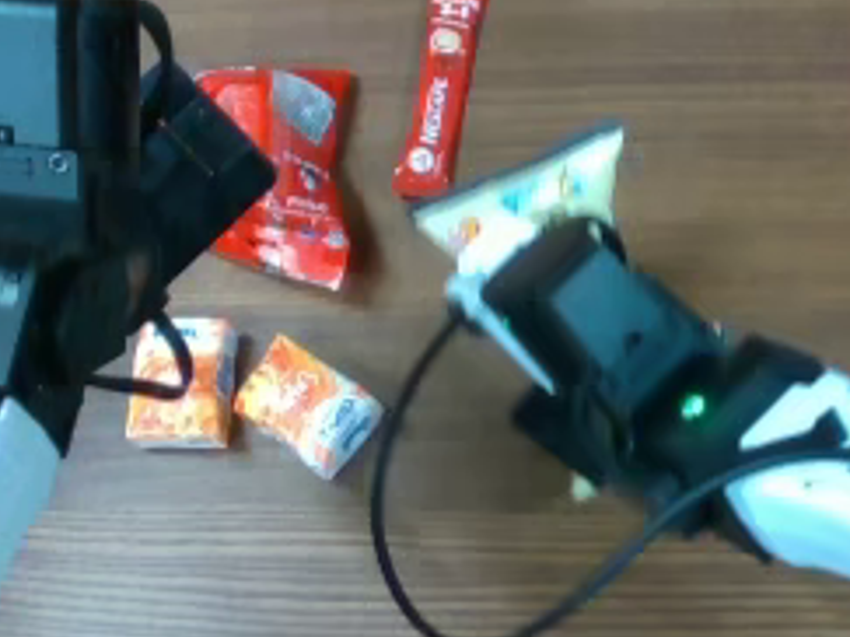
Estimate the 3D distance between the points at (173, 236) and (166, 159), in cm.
3.1
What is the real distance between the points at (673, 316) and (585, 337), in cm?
4.0
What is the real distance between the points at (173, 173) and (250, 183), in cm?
3.6
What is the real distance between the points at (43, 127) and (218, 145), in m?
0.15
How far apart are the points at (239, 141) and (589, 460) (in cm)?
24.4
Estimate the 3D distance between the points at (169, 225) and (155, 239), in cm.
3.3
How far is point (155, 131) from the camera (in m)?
0.64
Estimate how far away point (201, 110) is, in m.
0.66
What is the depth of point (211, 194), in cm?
64.8
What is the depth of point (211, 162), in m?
0.67
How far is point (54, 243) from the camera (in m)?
0.48
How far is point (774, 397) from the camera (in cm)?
61.4
